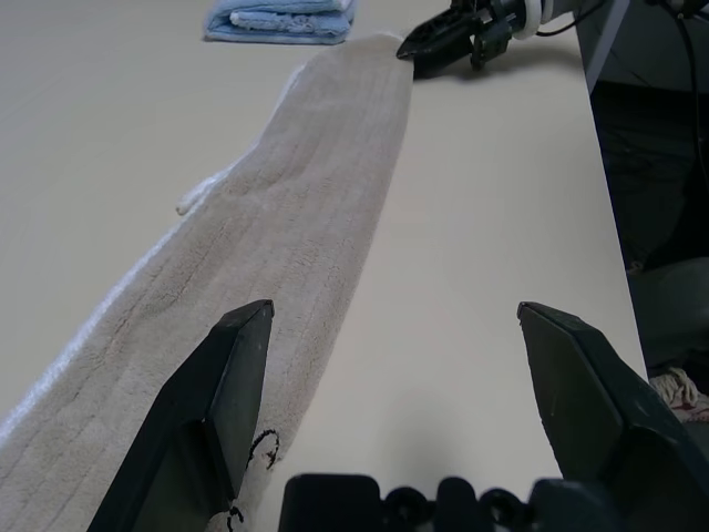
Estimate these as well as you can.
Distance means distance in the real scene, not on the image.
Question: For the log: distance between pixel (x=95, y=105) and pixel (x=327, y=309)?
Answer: 0.320 m.

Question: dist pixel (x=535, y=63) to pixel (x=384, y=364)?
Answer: 0.458 m.

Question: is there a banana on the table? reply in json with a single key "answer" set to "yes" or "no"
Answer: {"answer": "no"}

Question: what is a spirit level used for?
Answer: it's used to check whether a surface is perfectly horizontal or vertical.

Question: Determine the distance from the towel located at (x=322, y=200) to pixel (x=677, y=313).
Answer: 0.389 m.

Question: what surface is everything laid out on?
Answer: a plain cream-coloured tabletop

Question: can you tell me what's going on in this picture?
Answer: a robot's black gripper is open over a pale table where a long beige cloth is stretched out, with another black gripper at its far end and a folded blue cloth nearby.

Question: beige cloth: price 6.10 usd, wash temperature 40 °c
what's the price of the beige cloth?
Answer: the beige cloth costs 6.10 usd.

